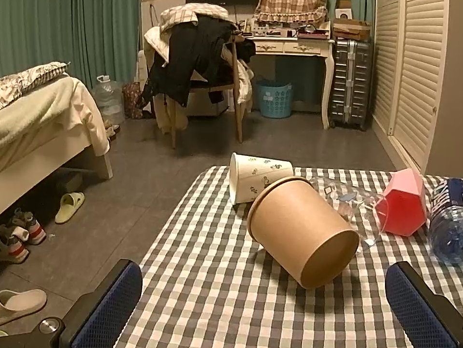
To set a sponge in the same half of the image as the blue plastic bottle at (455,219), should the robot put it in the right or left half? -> right
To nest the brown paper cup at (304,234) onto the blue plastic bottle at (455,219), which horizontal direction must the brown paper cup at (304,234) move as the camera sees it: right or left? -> right
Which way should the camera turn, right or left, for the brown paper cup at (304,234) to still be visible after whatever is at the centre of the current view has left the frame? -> right
